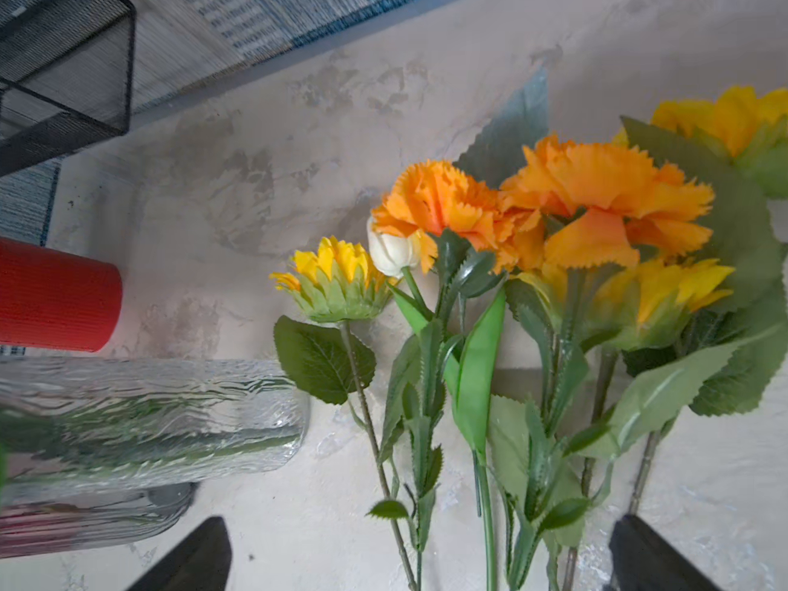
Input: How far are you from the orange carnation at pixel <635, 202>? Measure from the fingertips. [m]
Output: 0.126 m
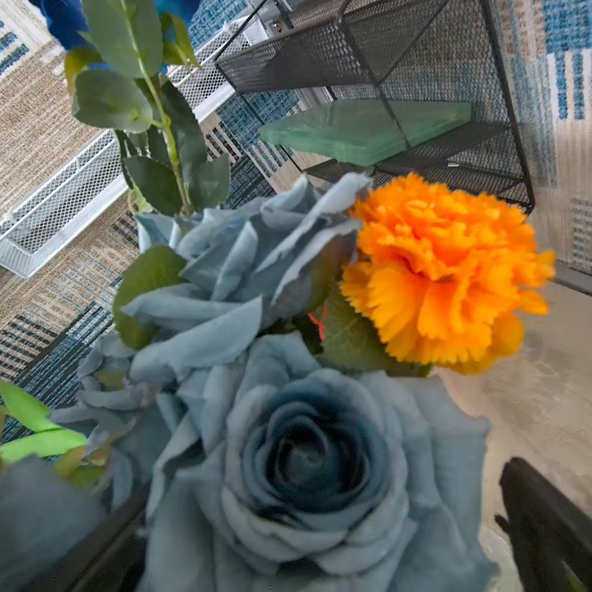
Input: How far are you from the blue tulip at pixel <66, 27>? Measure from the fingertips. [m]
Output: 0.213 m
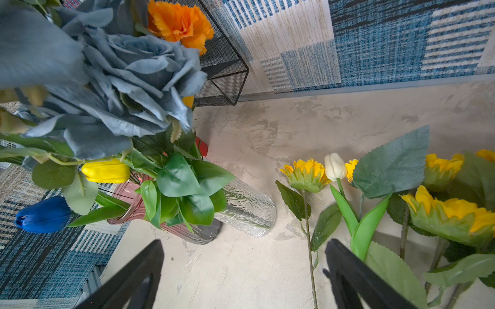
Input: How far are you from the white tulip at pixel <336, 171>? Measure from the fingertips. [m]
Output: 0.248 m
